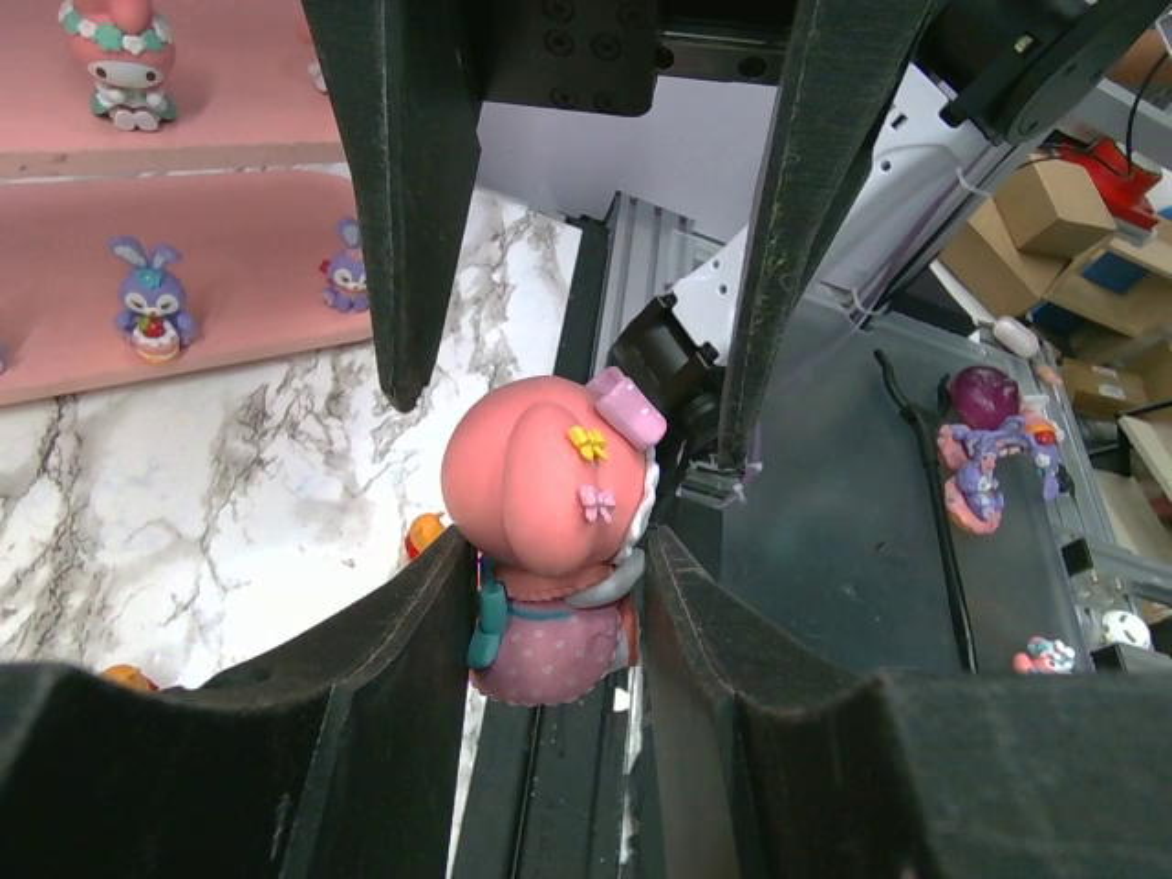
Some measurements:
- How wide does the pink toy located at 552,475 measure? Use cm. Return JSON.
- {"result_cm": 3.1}
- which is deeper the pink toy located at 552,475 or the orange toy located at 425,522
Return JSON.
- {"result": "orange toy"}
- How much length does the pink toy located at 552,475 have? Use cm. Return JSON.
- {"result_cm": 6.0}
